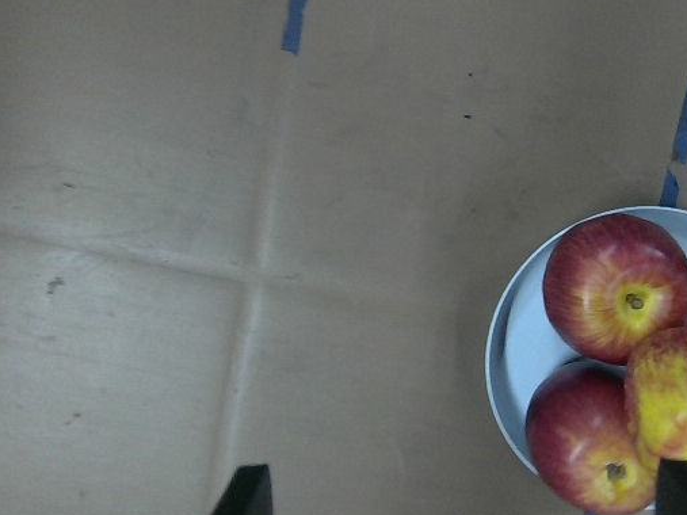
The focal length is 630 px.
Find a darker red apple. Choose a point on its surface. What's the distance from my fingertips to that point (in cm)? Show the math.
Where the fingertips would meet: pixel (459, 478), depth ≈ 16.0 cm
Darker red apple: pixel (583, 453), depth ≈ 31.8 cm
Ahead = object depth − fingertip depth = 31.8 − 16.0 = 15.8 cm
Right of the fingertips ≈ 7.4 cm
Down from the fingertips ≈ 4.4 cm
Total distance = √(ahead² + right² + down²) = √(15.8² + 7.4² + 4.4²) = 18.0 cm
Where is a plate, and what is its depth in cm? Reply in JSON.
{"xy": [526, 350], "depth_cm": 37.0}
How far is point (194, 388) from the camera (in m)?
0.38
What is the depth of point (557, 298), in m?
0.32
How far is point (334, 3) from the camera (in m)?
0.35
